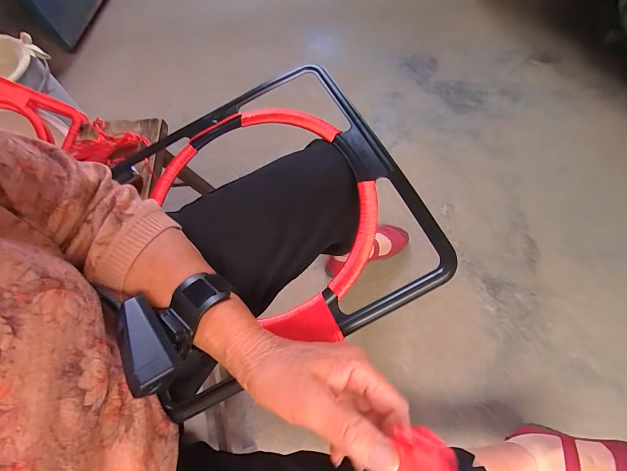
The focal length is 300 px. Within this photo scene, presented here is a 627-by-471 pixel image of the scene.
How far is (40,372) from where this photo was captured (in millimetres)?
177

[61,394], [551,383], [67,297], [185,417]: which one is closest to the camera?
[61,394]

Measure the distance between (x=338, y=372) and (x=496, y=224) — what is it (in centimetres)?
84.7

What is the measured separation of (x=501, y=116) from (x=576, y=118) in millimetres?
227

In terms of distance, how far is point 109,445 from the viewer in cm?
22.5

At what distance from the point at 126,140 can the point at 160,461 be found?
1.998ft

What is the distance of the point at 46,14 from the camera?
3.688 ft

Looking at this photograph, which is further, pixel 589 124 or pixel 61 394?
pixel 589 124

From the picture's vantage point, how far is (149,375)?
20.6cm

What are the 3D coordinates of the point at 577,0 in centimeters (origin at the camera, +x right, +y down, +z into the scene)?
(88.8, -79.0, 100.2)

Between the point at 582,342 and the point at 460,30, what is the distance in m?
1.139

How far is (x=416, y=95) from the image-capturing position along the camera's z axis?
3.624ft

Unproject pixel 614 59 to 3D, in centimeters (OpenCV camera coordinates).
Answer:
(96.2, -56.2, 95.3)

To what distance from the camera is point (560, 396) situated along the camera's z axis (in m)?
0.683

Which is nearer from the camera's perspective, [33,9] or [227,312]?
[227,312]

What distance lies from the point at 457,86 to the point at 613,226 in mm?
663

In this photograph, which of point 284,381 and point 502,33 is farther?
point 502,33

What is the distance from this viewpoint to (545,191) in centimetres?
89.5

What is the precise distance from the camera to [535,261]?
0.824m

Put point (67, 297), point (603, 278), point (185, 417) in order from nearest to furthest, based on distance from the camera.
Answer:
point (67, 297) < point (185, 417) < point (603, 278)

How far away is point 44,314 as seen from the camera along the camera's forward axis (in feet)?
0.615

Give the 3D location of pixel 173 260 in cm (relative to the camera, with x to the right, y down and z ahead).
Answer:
(-12.4, 2.2, 26.4)

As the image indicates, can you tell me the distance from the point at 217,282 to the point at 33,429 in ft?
0.445
